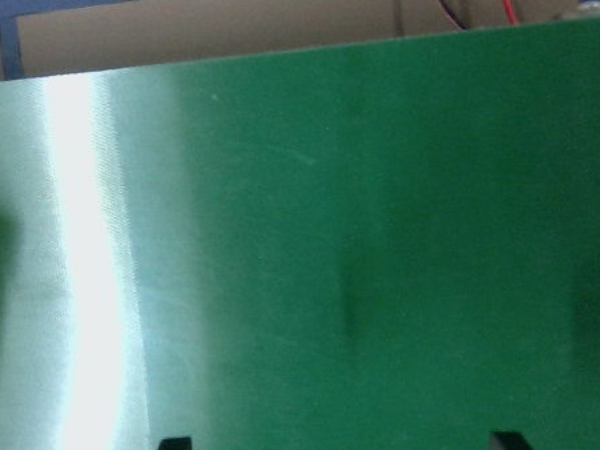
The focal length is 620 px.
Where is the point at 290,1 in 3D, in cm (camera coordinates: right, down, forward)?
(-0.4, -8.8, 24.3)

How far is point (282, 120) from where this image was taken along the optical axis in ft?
0.60

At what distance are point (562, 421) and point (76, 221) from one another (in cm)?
16.4

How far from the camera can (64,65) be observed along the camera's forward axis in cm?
26.3

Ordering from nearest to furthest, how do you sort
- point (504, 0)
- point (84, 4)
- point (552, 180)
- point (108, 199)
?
point (552, 180)
point (108, 199)
point (504, 0)
point (84, 4)

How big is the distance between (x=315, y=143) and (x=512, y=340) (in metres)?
0.08

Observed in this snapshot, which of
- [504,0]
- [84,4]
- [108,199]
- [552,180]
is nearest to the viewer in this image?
[552,180]

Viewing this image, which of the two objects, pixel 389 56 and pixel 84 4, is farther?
pixel 84 4

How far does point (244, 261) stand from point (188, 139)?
0.137 feet

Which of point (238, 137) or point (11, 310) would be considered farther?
point (11, 310)

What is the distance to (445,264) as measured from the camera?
18.3cm

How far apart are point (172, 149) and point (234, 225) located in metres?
0.03

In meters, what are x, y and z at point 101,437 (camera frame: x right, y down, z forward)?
(-0.068, 0.073, 0.210)

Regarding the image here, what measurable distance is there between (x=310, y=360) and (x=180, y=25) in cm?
14.6

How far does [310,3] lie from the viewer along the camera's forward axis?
242 mm

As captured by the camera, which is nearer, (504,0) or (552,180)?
(552,180)

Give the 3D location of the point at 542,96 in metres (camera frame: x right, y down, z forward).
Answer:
(0.067, -0.036, 0.172)

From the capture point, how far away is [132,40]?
0.841 feet

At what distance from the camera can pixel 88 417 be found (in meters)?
0.21

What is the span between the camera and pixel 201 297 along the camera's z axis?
0.20 m

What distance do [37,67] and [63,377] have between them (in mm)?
136

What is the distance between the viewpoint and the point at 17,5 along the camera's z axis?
0.860ft

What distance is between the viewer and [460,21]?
234mm
